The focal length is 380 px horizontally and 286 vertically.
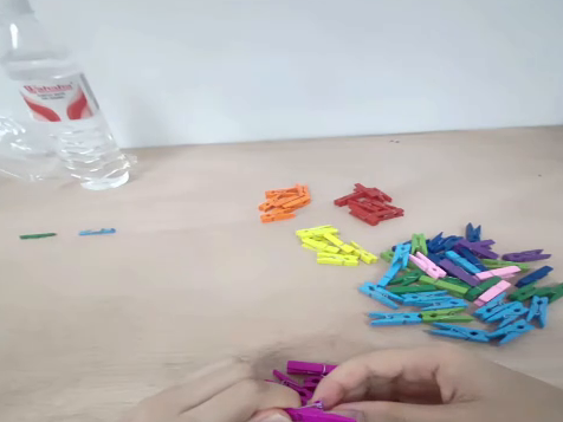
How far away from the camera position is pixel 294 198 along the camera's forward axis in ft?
1.359

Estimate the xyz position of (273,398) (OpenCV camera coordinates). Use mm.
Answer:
(-3, 105, 145)

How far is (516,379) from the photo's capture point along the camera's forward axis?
0.494 ft

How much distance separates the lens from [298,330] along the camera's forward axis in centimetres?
26.0

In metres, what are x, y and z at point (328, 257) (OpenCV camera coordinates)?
(0.041, 0.054, 0.328)

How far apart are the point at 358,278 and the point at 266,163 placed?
25.4cm

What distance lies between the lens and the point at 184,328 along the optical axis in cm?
26.6

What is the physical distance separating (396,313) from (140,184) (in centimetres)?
34.5

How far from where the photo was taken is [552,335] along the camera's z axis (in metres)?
0.252

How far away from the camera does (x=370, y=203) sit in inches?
15.78

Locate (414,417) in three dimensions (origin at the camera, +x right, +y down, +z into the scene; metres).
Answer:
(0.055, 0.112, 0.140)

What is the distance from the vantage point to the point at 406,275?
0.999 feet

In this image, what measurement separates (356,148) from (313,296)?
325 millimetres

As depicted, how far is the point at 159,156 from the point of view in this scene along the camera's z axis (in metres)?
0.532

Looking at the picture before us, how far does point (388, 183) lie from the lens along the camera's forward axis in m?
0.442

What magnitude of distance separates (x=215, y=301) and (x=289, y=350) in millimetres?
81
